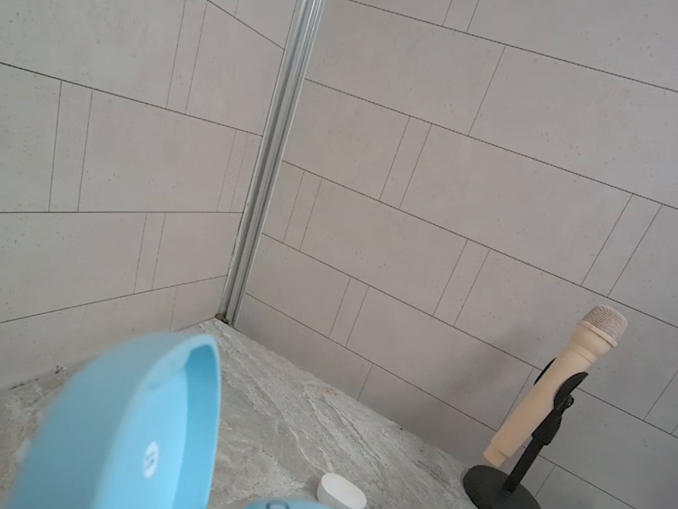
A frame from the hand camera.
Of the spot at <522, 277> and the spot at <242, 457>, the camera is closer to the spot at <242, 457>.
Relative to the camera, the spot at <317, 142> sits at a depth of 0.82 m.
The spot at <362, 129> lies at roughly 0.79 m from the camera.
Looking through the camera, the spot at <569, 134> is about 0.69 m away.
The spot at <615, 32> sits 0.67 m from the camera.
Along the camera's viewing axis, the spot at <217, 11> is 0.63 m out.
